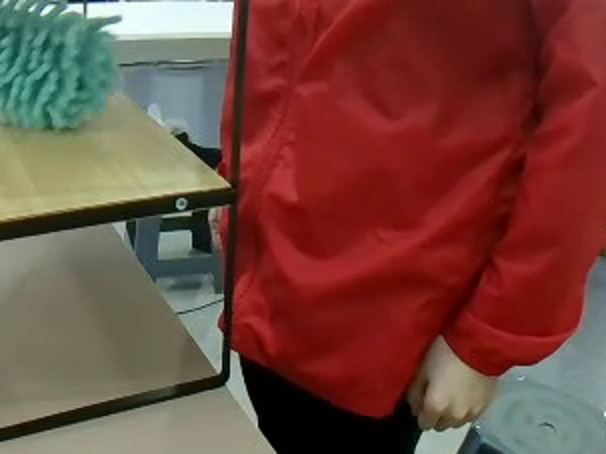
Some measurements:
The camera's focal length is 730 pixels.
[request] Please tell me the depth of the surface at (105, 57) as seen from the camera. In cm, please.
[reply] 54.5 cm
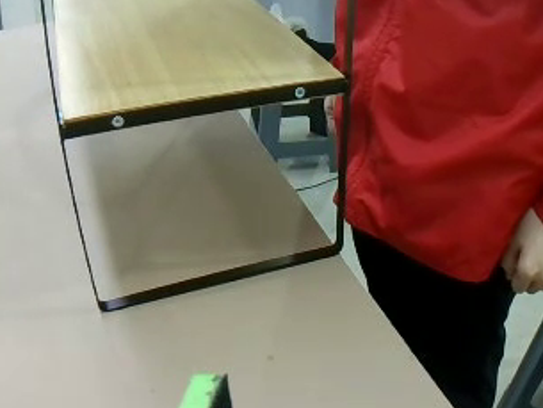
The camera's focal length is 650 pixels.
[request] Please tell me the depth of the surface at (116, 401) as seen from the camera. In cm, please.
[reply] 42.7 cm
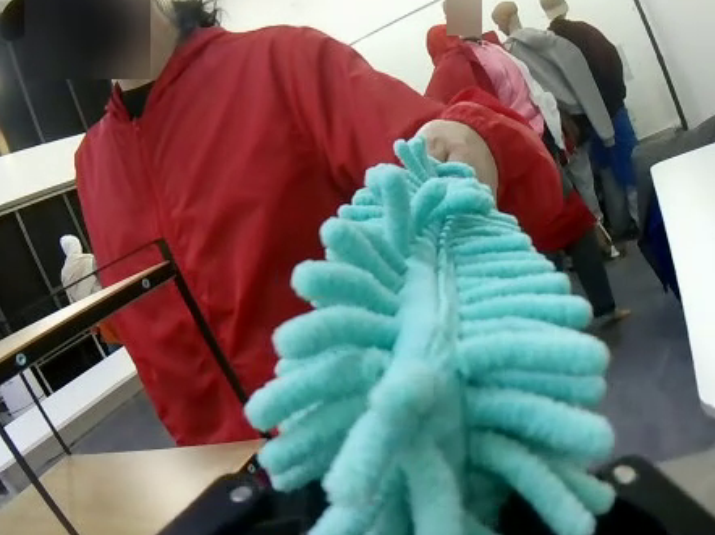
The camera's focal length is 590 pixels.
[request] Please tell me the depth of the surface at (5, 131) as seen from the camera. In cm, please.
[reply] 459.5 cm
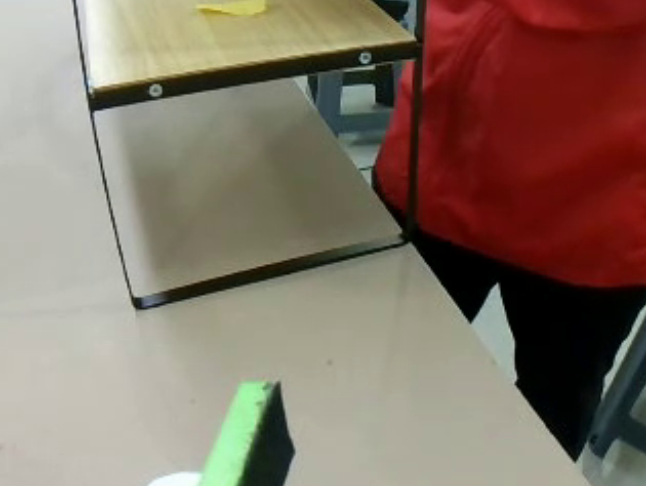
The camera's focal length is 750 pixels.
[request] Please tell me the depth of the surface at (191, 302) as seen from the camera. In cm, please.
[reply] 51.7 cm
